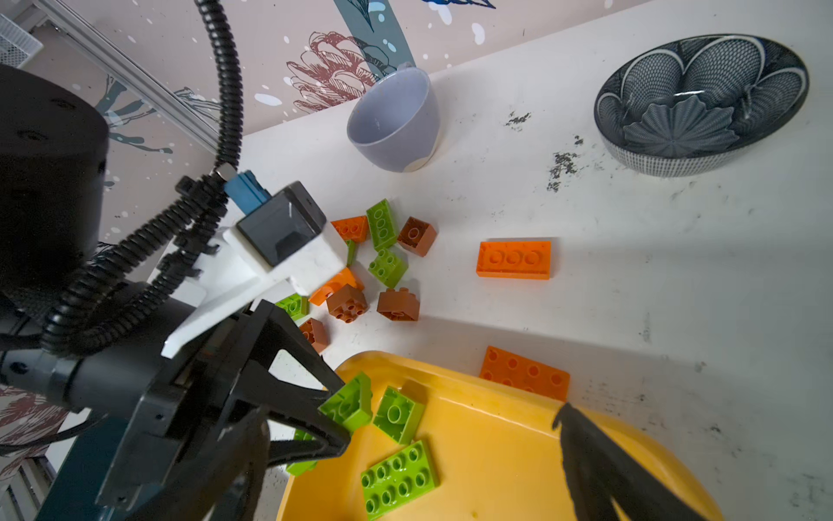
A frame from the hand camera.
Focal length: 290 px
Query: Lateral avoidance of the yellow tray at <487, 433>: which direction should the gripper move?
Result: Left.
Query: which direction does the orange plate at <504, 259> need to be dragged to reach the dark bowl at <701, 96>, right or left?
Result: Right.
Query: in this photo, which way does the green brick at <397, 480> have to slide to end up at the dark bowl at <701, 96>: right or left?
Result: Right.
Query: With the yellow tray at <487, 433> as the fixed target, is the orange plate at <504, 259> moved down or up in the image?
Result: Down.
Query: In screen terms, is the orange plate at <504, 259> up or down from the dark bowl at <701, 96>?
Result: Down.
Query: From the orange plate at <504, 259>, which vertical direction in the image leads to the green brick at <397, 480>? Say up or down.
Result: Down.
